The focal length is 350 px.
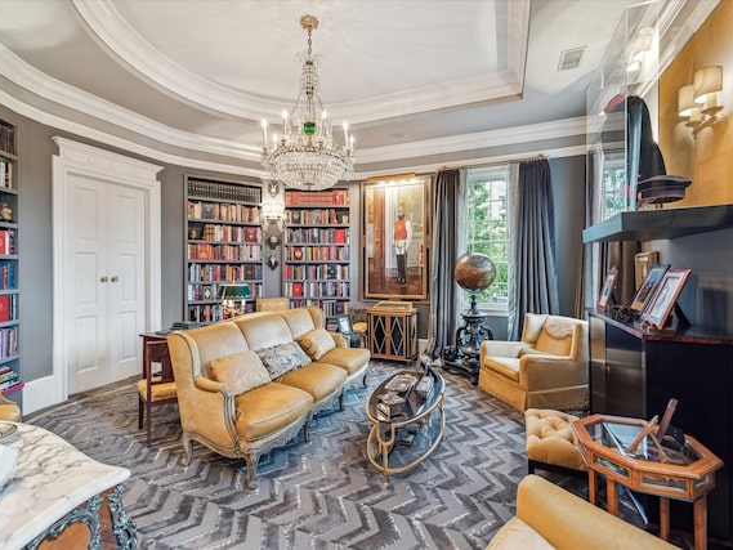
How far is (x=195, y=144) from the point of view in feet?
16.9

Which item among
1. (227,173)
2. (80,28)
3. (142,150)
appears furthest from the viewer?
(227,173)

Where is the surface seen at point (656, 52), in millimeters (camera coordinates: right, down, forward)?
(2087, -1604, 2542)

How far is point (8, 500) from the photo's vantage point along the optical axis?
1.02 meters

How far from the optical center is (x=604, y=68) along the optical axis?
3087mm

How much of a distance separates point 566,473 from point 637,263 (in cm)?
205

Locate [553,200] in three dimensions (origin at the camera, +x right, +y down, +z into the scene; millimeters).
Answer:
(2504, -1000, 4719)

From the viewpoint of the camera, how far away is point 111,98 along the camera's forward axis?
4.02 meters

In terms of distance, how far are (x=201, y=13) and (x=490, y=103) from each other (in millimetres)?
3118

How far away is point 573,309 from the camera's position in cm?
470

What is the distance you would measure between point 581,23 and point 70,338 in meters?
5.89

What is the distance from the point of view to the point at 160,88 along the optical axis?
3.80m

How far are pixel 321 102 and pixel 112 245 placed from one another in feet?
10.7

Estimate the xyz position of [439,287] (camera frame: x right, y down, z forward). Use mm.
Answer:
(1105, 196, 5280)

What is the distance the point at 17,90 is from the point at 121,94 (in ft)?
2.88

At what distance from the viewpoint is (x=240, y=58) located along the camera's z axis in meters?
3.68

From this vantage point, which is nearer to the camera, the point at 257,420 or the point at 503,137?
the point at 257,420

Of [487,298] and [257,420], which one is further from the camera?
[487,298]

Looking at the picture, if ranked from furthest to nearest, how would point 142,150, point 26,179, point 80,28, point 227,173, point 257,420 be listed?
point 227,173 → point 142,150 → point 26,179 → point 80,28 → point 257,420

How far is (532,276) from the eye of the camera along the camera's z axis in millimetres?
4728

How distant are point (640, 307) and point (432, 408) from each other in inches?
61.2

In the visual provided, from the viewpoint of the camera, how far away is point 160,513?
6.84ft

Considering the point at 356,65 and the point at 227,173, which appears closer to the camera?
the point at 356,65
